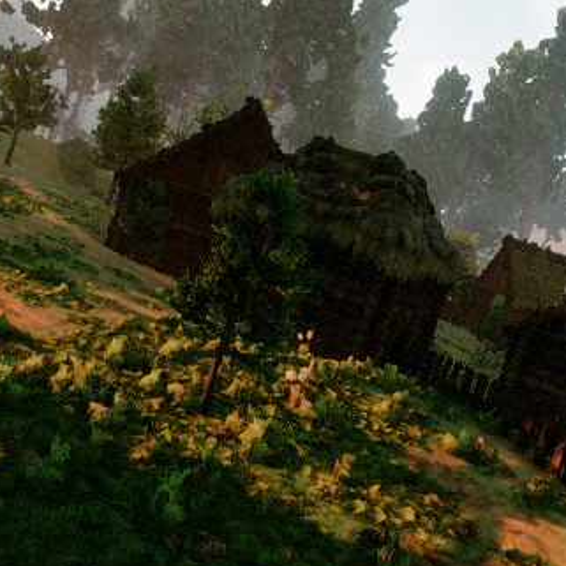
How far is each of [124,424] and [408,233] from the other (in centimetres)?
1040

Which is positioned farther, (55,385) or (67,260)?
(67,260)

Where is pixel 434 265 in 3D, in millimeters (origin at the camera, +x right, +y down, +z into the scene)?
(4552, -495, 16491)

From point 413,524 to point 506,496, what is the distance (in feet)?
8.47

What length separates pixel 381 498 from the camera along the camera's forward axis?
279 inches

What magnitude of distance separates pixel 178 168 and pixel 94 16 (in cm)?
6187

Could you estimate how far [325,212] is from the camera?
16720 mm

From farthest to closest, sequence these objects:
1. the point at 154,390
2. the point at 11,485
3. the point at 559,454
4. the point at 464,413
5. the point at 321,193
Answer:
1. the point at 321,193
2. the point at 464,413
3. the point at 559,454
4. the point at 154,390
5. the point at 11,485

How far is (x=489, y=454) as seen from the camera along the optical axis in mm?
9905

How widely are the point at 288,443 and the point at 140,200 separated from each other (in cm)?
1692

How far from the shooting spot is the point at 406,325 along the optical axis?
59.8ft

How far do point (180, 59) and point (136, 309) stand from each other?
73.8 metres

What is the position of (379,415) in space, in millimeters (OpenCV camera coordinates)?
(1843, 2489, 10330)

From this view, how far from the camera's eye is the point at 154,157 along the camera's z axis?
24.2 meters

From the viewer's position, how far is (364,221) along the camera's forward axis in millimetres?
15700

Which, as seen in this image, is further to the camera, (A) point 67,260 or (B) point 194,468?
(A) point 67,260

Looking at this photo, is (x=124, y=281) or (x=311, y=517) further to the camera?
(x=124, y=281)

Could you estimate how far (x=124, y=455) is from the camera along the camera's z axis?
6334mm

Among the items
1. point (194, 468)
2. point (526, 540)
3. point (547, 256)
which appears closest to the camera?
point (194, 468)

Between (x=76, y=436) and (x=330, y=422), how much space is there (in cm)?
421

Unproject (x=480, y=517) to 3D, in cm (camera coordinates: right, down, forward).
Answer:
(270, 320, 734)

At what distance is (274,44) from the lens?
8052 centimetres

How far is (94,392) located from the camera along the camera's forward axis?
7.88 m
